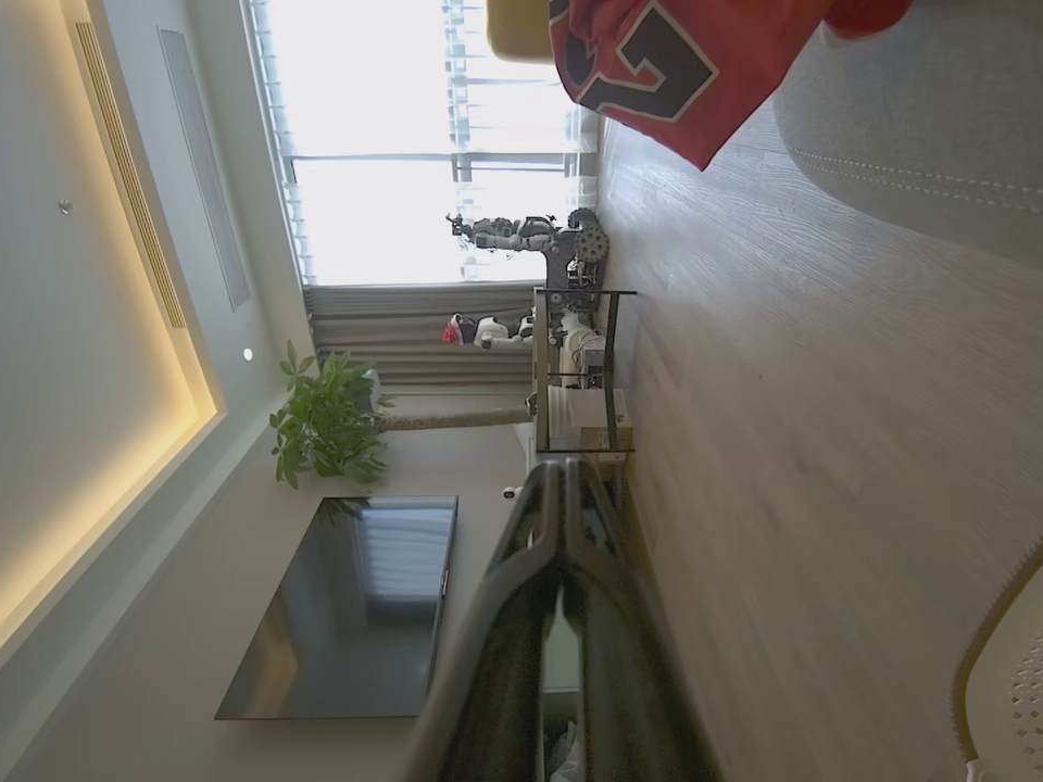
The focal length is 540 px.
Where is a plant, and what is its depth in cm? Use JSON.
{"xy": [331, 417], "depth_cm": 369.0}
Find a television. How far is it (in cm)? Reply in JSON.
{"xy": [353, 608], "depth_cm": 259.5}
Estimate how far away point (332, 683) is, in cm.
227.9
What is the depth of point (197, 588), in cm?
276.3
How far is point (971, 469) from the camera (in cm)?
58.9
